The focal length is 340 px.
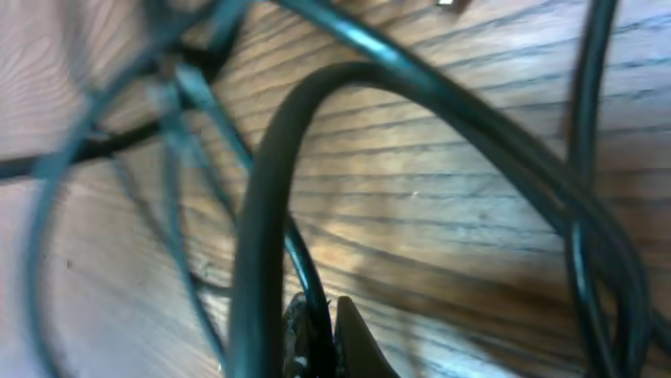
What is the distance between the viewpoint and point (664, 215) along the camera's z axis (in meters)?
0.072

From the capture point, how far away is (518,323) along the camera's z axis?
89mm

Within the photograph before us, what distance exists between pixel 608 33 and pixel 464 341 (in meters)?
0.086

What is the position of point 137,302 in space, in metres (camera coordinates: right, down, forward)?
(-0.129, 0.076, 0.224)

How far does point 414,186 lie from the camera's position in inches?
4.10

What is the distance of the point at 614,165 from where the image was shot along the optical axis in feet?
0.249

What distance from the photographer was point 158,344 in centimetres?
21.1

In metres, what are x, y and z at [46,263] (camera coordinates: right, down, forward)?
(-0.290, 0.077, 0.341)

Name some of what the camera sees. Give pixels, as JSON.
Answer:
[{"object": "thin cable", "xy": [304, 278]}]

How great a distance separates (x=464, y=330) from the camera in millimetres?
98

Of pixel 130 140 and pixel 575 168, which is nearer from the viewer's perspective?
pixel 575 168

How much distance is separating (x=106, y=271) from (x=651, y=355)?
11.76 inches

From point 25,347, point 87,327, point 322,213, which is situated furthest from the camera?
point 25,347

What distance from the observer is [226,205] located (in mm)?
160

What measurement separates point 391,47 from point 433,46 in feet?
0.042

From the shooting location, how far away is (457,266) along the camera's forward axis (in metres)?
0.098

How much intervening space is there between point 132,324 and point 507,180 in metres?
0.250

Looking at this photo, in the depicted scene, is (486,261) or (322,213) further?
(322,213)
